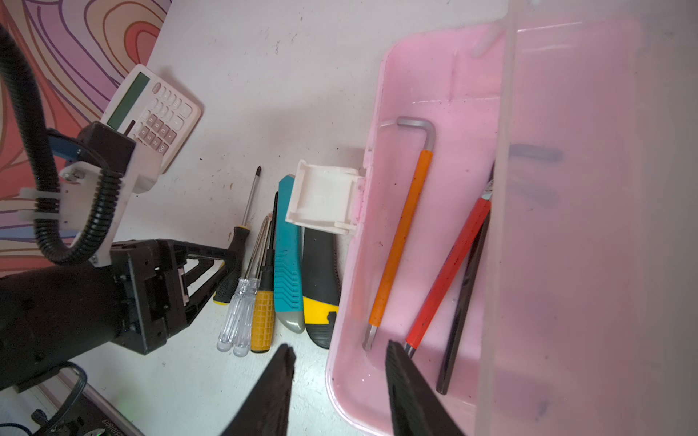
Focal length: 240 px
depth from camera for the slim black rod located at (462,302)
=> approximately 19.9 cm
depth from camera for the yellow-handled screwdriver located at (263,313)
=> approximately 24.9 cm
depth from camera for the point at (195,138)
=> approximately 37.3 cm
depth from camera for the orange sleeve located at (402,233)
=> approximately 22.6 cm
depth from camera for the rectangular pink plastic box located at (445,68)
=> approximately 21.1 cm
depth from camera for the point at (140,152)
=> approximately 18.4 cm
